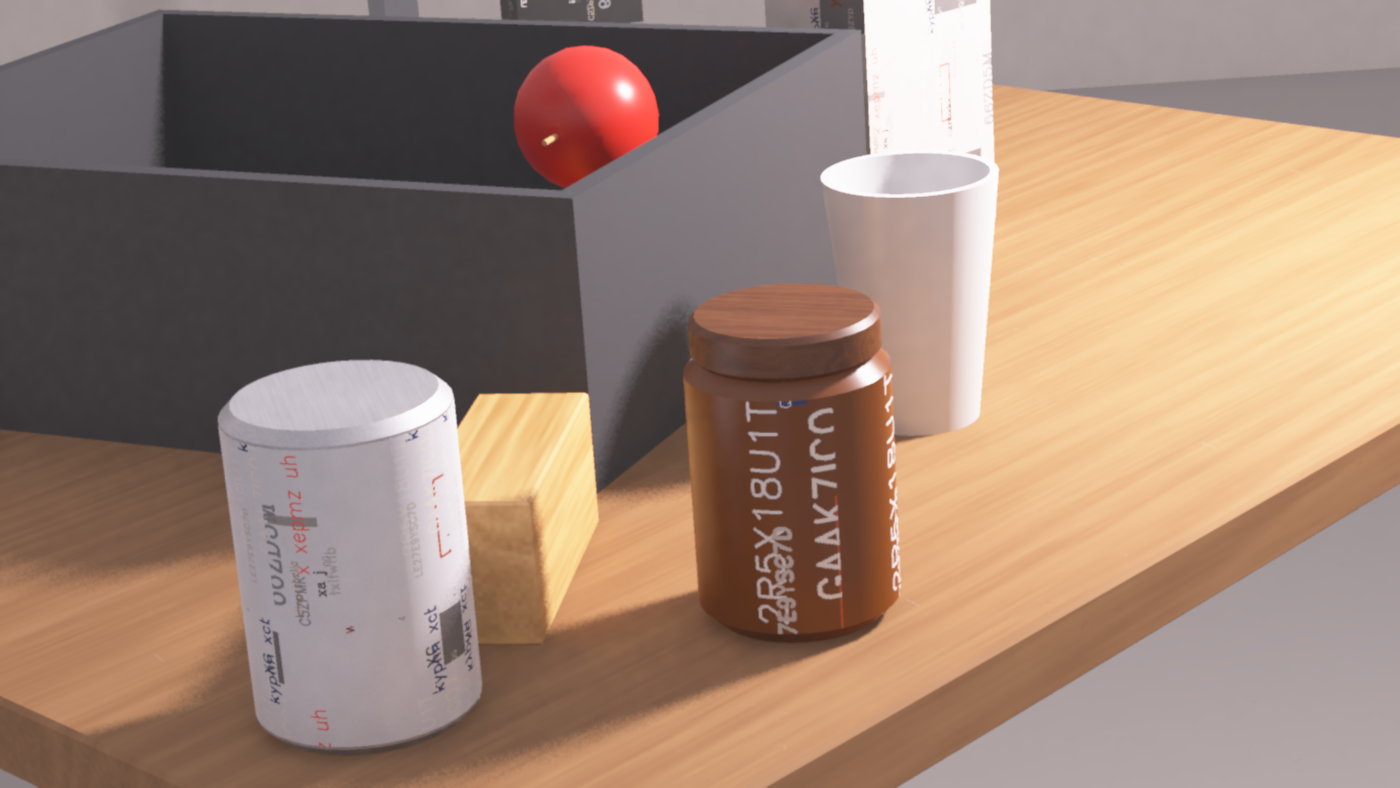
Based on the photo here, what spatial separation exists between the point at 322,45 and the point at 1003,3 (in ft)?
11.057

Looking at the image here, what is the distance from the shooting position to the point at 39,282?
1.145 metres

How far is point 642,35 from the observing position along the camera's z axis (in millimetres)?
1316

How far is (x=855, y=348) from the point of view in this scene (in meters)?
0.891

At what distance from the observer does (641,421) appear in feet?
3.589

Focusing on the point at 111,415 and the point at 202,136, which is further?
the point at 202,136

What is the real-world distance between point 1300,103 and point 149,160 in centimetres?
334.6

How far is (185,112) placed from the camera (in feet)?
4.740

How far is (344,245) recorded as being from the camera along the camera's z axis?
3.522 ft

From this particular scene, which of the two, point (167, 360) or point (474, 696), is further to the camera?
point (167, 360)

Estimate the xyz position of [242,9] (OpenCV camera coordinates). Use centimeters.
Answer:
(-78.3, -65.8, 464.1)

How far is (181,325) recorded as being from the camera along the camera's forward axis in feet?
3.677

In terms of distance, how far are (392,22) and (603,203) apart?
1.198 ft

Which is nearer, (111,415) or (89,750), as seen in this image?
(89,750)

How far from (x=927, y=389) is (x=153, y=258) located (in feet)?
1.055

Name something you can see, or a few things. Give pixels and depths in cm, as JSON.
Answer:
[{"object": "cup", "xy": [920, 272], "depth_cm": 107.1}, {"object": "jar", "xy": [792, 462], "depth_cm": 89.2}]

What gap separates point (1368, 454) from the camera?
3.514 feet

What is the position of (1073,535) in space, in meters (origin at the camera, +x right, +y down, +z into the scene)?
(0.137, 0.052, 0.993)
